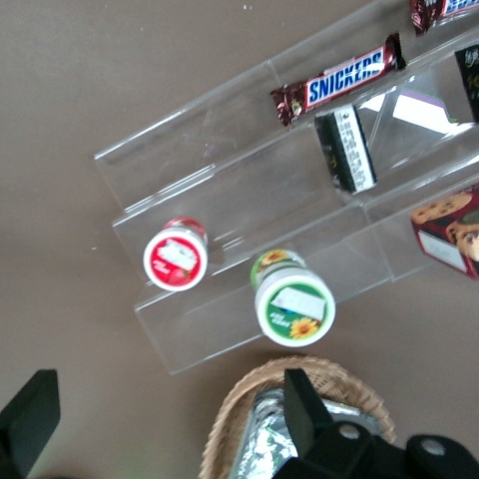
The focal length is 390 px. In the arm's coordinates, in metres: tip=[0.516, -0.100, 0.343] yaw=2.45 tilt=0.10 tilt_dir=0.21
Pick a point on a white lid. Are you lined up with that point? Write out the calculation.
White lid: at (176, 254)
Going straight down, the gripper lands at: (199, 259)
Error right in the image ~ -0.019 m
Error up in the image ~ 0.005 m
Image right, in the arm's axes = (cos(yaw), sin(yaw)) = (cos(2.45), sin(2.45)) = (-0.770, 0.638)
Image up, in the arm's axes = (-sin(yaw), cos(yaw)) = (-0.638, -0.770)
Move = error right * image right + error up * image up = -0.019 * (-0.770, 0.638) + 0.005 * (-0.638, -0.770) = (0.011, -0.016) m
New position = tip + move = (0.516, -0.100) + (0.011, -0.016) = (0.527, -0.116) m
Length of the move = sqrt(0.011**2 + (-0.016)**2) = 0.019 m
Lined up (within 0.02 m)? 0.019 < 0.02, so yes
